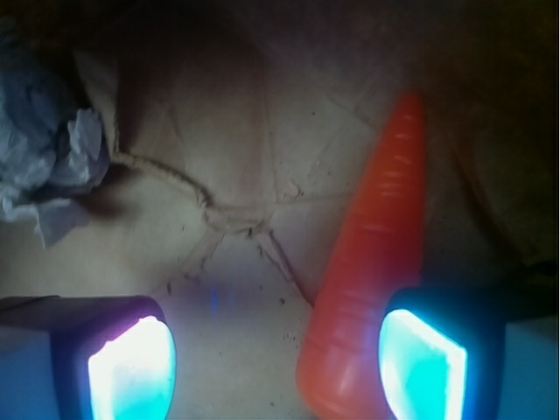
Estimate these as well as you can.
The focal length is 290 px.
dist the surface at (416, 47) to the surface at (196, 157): 77 mm
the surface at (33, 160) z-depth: 70 mm
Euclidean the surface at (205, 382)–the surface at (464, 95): 129 mm
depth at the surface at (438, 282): 97 mm
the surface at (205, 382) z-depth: 102 mm
